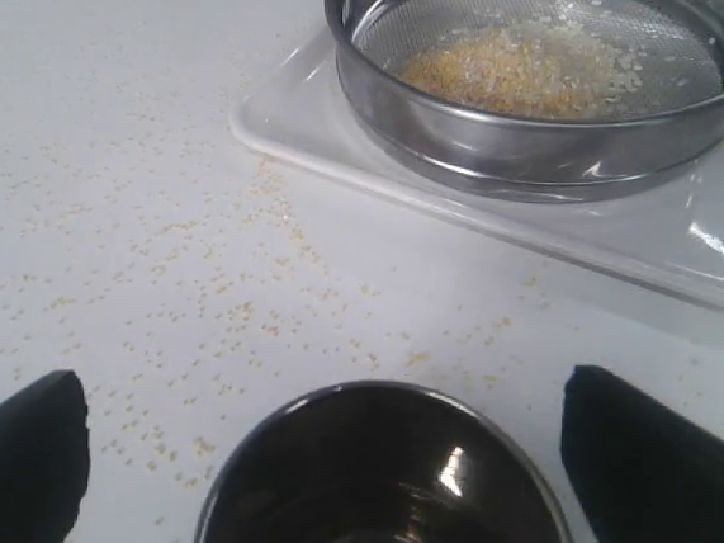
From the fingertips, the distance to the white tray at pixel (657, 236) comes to 0.193 meters.
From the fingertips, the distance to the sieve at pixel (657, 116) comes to 0.183 meters.
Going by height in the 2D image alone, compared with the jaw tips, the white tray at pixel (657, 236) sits higher.
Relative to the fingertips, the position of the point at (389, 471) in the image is lower.
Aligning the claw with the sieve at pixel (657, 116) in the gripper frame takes 0.123 meters to the right and 0.035 meters up.
